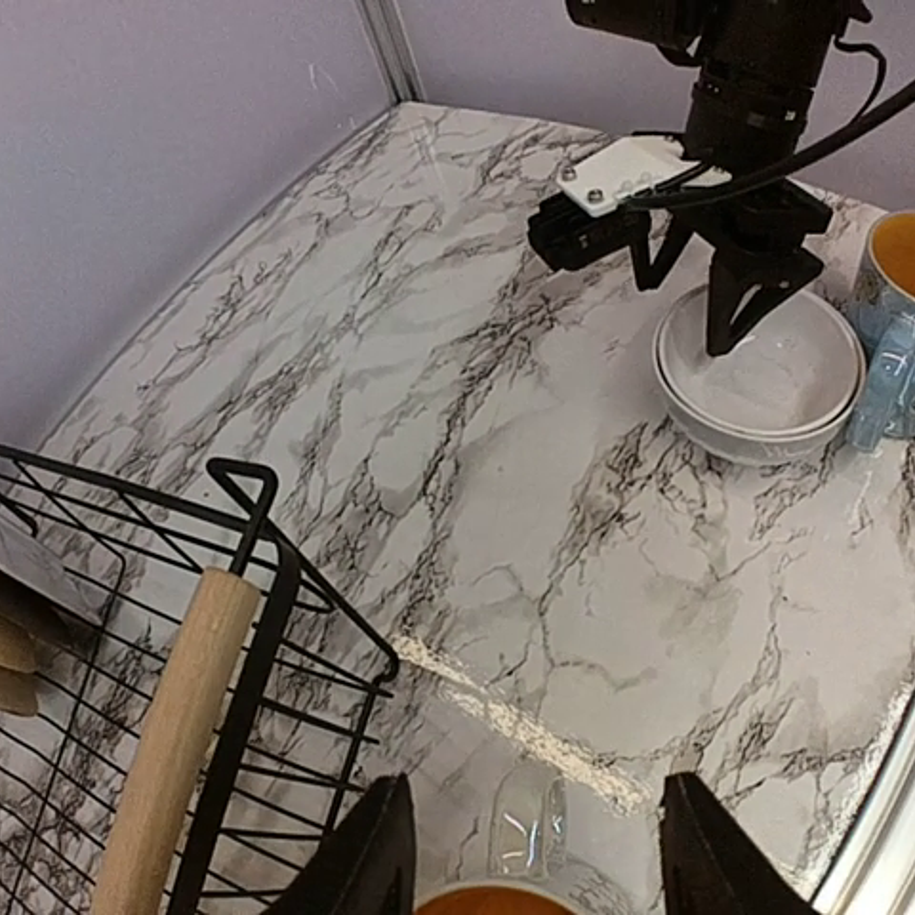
How deep is the tan plate seen at (8, 652) relative to the fingertips, in the gripper's pointing direction, in cm? Tell me briefly.
Answer: That'd be 15.8 centimeters.
is the tan plate seen at (8, 652) left of the jaws
Answer: Yes
